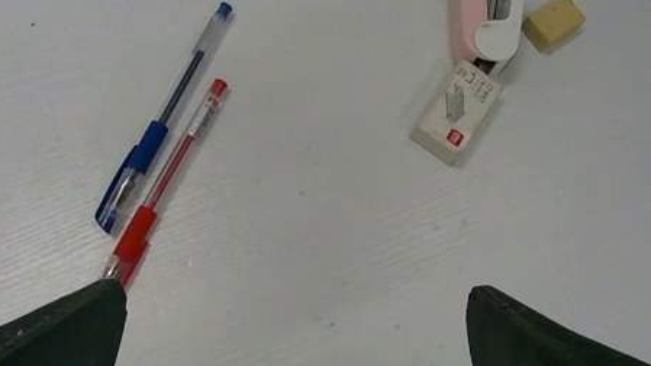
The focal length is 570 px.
1. If you rotated the image a half turn, which side of the blue pen located at (142,154) would the white eraser located at (458,111) be on, right or left?
left
2. If this camera image were flipped horizontally once, which side of the white eraser located at (458,111) would the red pen located at (126,256) be on: right or left?
right
3. Trimming the image upward from its lower edge, which of the white eraser located at (458,111) or the red pen located at (126,256) is the first to be trimmed off?
the red pen
